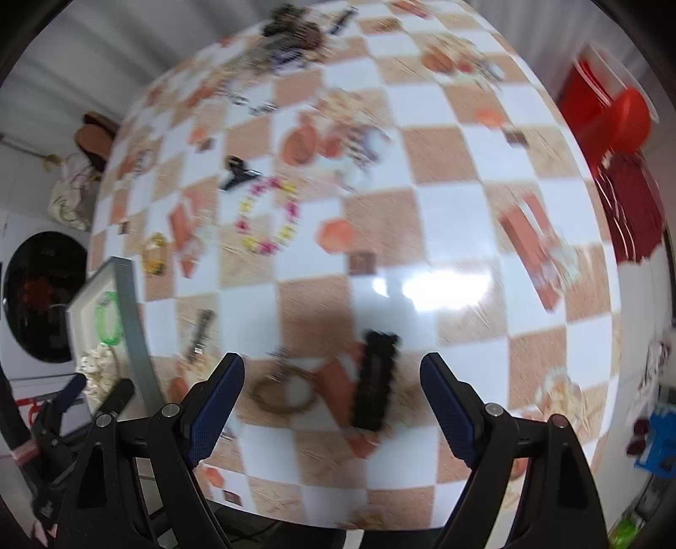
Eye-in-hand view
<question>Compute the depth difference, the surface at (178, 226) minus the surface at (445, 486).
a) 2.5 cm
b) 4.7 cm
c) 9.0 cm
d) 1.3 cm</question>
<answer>c)</answer>
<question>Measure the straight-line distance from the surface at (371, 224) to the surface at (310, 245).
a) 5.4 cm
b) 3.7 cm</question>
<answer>a)</answer>
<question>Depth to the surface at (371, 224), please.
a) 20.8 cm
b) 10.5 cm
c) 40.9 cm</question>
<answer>a)</answer>
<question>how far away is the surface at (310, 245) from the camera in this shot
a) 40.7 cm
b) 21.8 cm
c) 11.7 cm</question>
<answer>b)</answer>
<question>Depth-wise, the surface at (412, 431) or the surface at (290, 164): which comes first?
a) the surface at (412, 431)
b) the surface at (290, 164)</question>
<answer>a)</answer>
